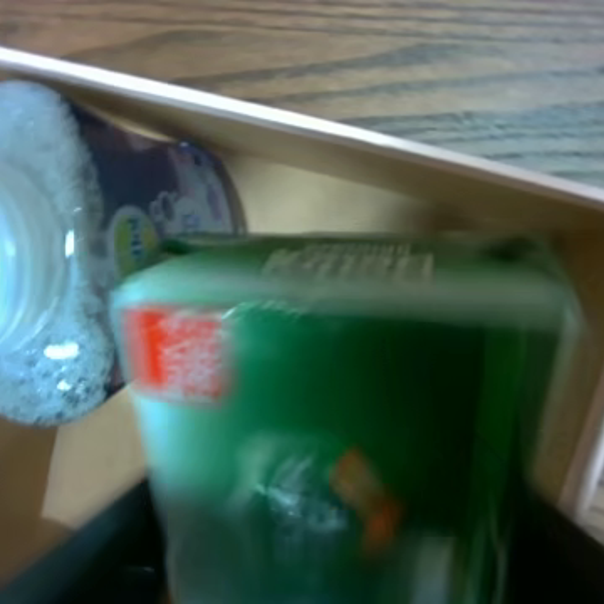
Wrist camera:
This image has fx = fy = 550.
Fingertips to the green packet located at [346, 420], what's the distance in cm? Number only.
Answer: 4.0
